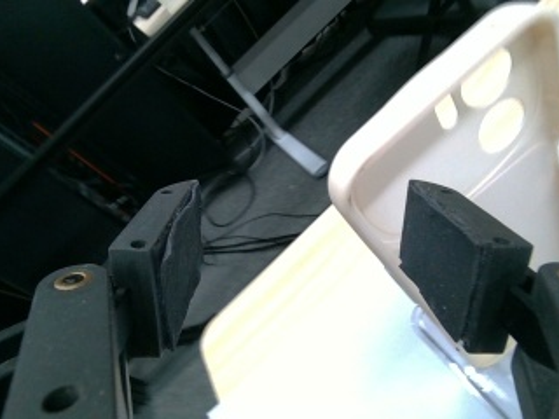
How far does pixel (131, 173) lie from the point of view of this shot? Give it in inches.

Approx. 65.9 in.

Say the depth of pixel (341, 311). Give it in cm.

Approx. 28.1 cm.

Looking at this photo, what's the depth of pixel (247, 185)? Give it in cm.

Approx. 163.3 cm.

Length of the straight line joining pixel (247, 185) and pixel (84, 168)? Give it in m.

Approx. 0.707 m.

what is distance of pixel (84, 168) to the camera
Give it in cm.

Approx. 163.1 cm.

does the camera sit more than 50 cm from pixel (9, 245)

Yep.

